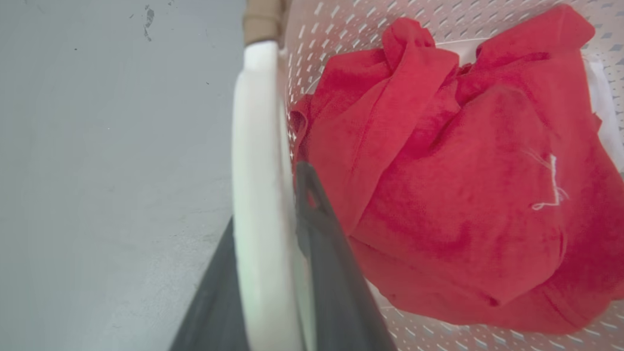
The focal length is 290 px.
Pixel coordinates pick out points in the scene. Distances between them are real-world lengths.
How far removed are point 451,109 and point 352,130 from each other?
0.242 feet

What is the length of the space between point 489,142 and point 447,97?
3.9 cm

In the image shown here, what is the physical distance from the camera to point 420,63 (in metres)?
0.183

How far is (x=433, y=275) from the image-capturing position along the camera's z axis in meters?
0.183

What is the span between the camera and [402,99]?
0.176 m

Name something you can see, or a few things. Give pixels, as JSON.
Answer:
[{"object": "white handle", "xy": [260, 144]}]

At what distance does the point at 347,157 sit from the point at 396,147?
0.030 metres

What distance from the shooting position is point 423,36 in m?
0.201

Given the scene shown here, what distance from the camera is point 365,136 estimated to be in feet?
0.571

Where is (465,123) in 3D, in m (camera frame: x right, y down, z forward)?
(0.096, -0.033, 0.187)

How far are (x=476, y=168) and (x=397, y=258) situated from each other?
73mm

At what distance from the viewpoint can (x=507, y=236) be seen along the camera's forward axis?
173 mm

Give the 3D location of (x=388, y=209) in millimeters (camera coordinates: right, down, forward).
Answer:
(47, 21, 187)

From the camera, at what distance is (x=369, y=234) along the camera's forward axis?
189 mm

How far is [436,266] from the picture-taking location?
18.1 centimetres
